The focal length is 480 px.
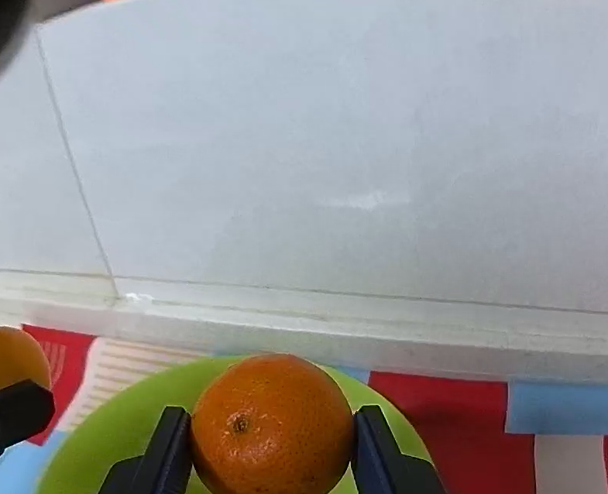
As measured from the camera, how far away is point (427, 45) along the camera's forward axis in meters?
0.196

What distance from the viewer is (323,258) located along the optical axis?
273 mm

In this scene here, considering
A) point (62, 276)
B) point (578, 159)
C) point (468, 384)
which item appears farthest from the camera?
point (62, 276)

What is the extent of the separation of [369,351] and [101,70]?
22.6 centimetres

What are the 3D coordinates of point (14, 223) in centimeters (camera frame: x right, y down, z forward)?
(-22.3, -2.3, 32.1)

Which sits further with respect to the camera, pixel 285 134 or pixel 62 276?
pixel 62 276

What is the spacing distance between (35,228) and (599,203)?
0.369m

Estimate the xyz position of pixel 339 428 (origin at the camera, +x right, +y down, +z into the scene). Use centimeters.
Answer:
(0.8, 4.0, 10.1)

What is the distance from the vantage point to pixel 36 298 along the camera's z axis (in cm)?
34.5

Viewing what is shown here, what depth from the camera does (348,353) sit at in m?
0.283

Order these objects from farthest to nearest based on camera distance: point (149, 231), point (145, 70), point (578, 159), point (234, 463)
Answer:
point (149, 231) → point (145, 70) → point (578, 159) → point (234, 463)

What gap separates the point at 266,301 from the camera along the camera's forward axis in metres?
0.298

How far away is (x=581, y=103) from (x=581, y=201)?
51 millimetres

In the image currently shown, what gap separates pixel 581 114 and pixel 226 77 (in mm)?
173

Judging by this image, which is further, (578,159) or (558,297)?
(558,297)

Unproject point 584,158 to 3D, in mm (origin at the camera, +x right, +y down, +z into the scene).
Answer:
(137, -46, 202)

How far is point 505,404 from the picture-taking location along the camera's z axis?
0.251 m

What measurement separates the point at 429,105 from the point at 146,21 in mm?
147

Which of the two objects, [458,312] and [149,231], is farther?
[149,231]

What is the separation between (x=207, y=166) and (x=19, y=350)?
150mm

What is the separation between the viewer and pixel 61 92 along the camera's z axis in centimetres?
25.2

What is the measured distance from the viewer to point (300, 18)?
20.3cm

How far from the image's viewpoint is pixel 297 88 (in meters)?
0.223
